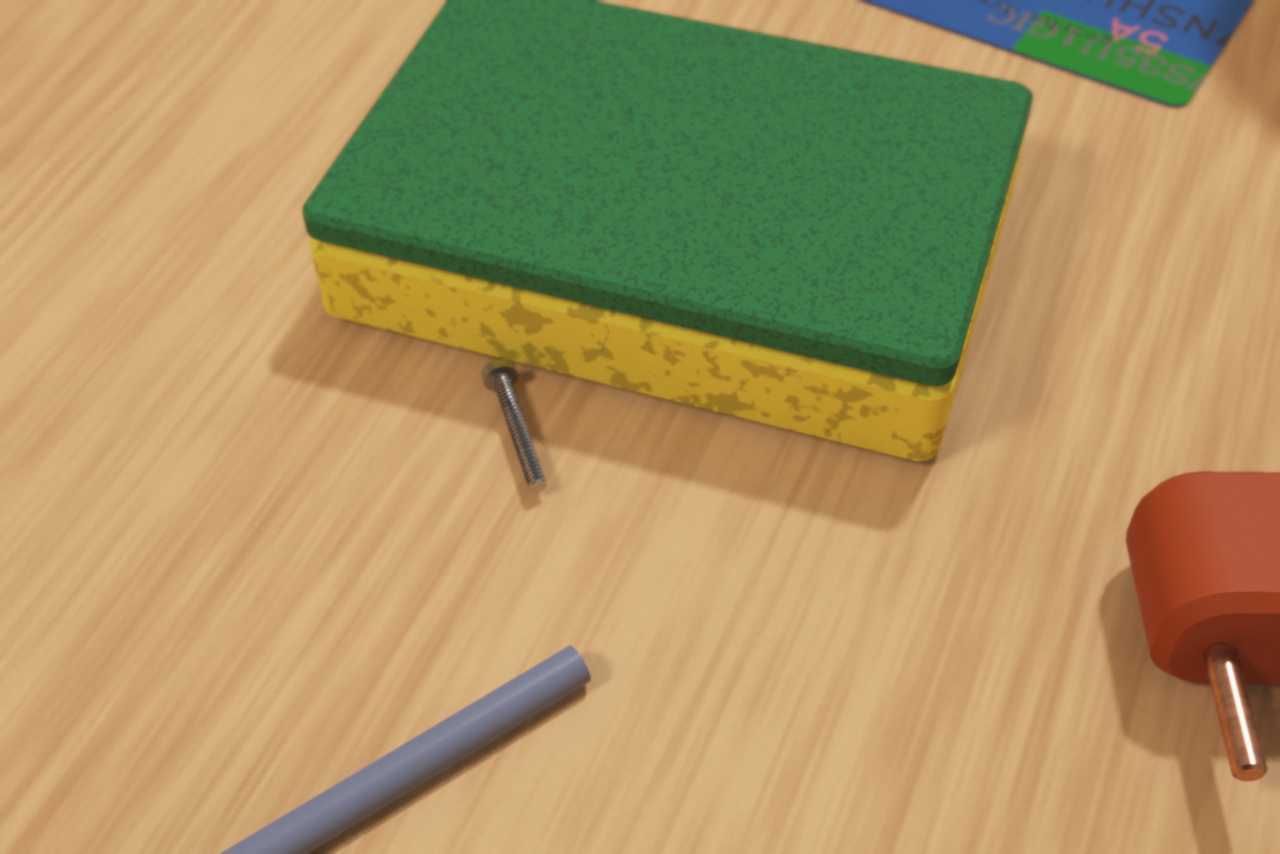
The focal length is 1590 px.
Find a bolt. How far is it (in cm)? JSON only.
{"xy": [503, 384], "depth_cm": 25.2}
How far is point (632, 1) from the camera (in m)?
0.325
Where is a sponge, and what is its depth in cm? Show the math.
Position in the image: (680, 212)
Edges: (361, 121), (988, 276)
Apparent size = sqrt((988 - 361)^2 + (276 - 121)^2) = 646 px
Actual size ≈ 10.5 cm
Distance = focal length * actual size / apparent size = 1590 * 10.5 / 646 = 25.8 cm
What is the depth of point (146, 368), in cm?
26.1
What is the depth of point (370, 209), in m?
0.249
